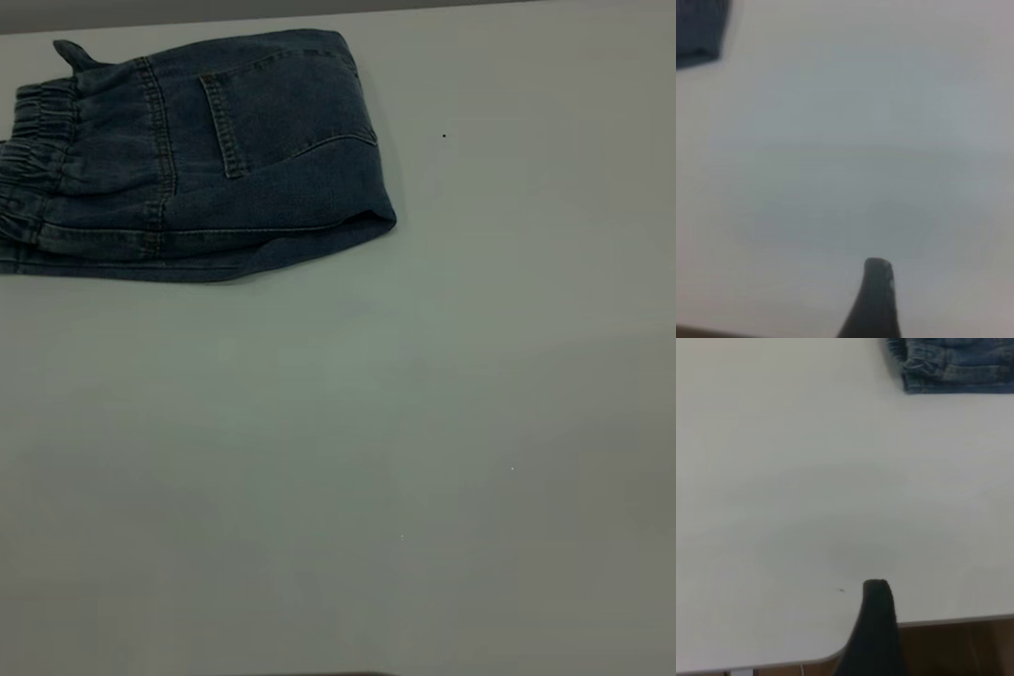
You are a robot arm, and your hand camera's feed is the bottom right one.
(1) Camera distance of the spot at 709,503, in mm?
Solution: 454 mm
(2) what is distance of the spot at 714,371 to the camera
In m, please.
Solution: 0.558 m
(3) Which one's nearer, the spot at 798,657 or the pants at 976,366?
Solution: the spot at 798,657
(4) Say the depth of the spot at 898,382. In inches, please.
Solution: 20.9 in
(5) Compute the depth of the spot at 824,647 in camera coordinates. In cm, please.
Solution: 37.3 cm
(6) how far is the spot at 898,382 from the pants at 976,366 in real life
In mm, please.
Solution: 91 mm
